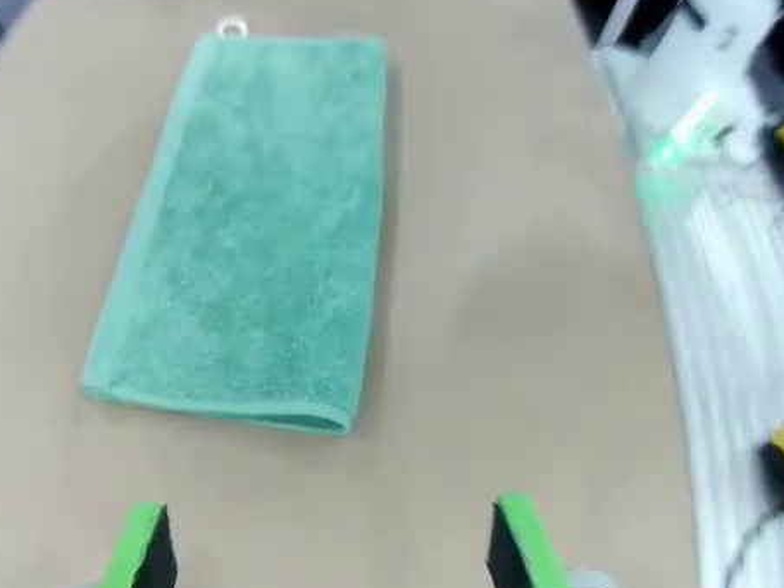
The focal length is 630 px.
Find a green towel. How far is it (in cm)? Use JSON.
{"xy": [235, 318], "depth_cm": 38.9}
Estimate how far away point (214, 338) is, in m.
0.38
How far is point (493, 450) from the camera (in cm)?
36.6
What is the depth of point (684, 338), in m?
0.59
